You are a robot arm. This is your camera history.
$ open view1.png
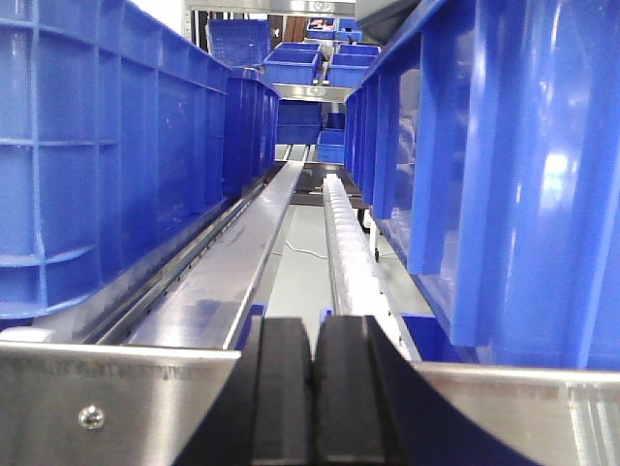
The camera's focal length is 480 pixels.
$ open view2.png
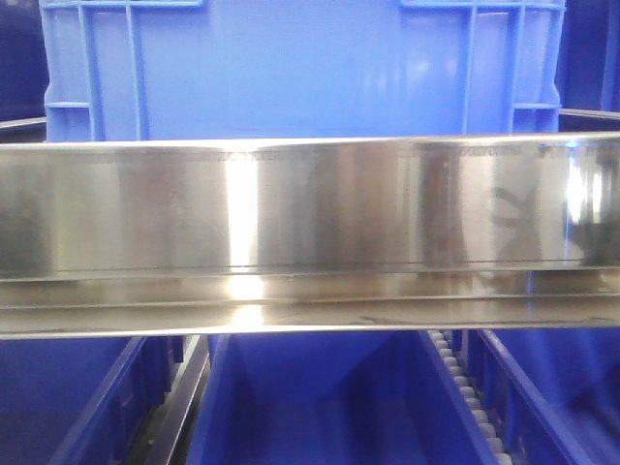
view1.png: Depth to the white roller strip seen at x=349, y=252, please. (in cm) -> 44.2 cm
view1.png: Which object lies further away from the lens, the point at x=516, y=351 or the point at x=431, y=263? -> the point at x=431, y=263
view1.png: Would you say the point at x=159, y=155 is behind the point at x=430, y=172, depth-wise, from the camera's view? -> yes
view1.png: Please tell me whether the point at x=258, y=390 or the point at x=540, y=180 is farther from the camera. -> the point at x=540, y=180
